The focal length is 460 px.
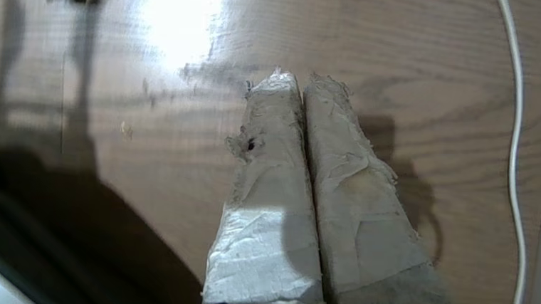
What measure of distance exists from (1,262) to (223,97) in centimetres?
29.0

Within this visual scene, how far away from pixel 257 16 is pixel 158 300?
37.0 cm

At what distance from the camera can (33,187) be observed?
1.827 feet

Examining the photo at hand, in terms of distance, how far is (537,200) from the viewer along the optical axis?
58.3 centimetres

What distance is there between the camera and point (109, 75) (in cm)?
53.4

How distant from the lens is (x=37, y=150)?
54.9 centimetres

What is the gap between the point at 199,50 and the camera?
0.532m

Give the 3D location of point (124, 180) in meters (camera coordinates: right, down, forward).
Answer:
(-0.177, 0.034, 0.558)

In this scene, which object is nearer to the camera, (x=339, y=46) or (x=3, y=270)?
(x=3, y=270)

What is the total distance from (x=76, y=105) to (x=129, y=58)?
85 millimetres

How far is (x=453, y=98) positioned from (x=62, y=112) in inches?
18.43

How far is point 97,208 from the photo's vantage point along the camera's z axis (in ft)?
1.850

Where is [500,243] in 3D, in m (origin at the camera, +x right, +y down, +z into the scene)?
(0.287, 0.113, 0.589)

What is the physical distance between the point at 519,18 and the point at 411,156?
0.674ft

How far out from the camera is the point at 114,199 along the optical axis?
1.845ft

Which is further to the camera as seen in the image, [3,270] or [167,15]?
[167,15]

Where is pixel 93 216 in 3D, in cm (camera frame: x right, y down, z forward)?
(-21.7, 7.8, 56.5)

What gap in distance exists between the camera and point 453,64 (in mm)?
542

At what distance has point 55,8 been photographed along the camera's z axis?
0.518m

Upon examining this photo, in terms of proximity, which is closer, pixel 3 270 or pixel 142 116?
pixel 3 270

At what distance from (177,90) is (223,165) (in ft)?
0.346
